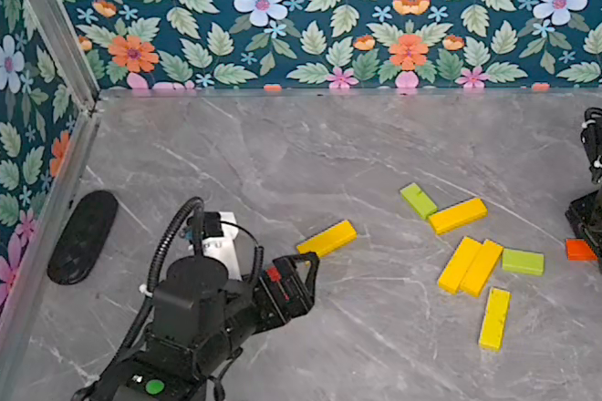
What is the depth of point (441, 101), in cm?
121.9
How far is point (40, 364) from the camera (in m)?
0.921
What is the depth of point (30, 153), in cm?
109.5
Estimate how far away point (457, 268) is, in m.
0.987
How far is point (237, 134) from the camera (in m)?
1.169
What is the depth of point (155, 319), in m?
0.605
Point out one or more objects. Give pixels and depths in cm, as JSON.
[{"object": "black oval pad", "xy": [89, 217], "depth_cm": 101.9}, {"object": "yellow block", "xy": [470, 211], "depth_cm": 105.6}]
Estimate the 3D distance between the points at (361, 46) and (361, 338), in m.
0.514
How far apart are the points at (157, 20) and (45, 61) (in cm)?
20.5
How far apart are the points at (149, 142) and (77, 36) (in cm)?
22.8
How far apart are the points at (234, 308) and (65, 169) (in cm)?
64.1
